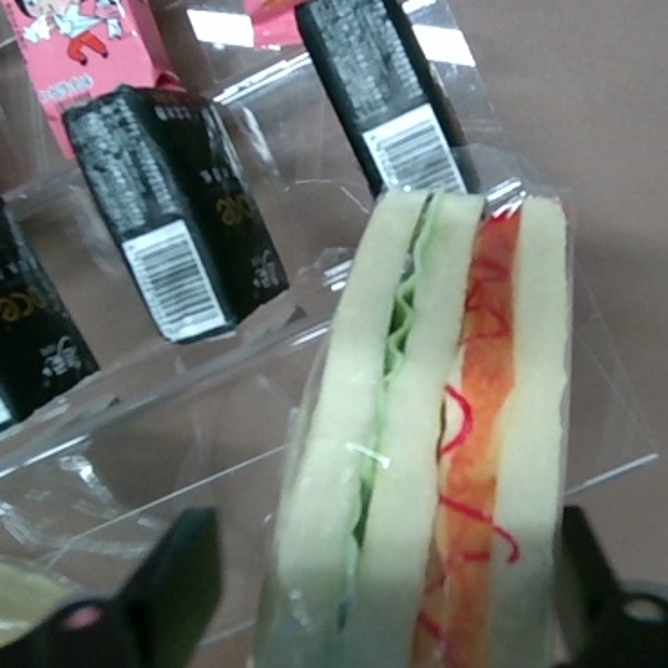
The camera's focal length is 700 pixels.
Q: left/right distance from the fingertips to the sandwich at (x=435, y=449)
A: My estimate is 0.01 metres right.
